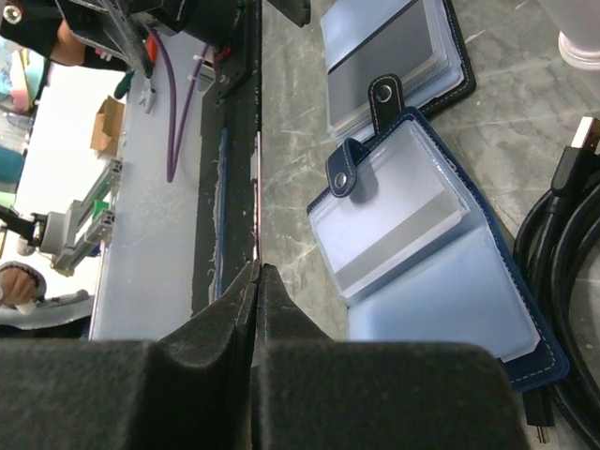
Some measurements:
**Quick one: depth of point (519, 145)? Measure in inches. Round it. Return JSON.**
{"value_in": 8}

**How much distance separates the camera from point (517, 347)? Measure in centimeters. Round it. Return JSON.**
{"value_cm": 16}

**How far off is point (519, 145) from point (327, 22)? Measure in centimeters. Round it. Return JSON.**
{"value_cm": 21}

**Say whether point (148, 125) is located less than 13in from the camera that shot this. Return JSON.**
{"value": false}

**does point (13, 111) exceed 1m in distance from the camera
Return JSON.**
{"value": true}

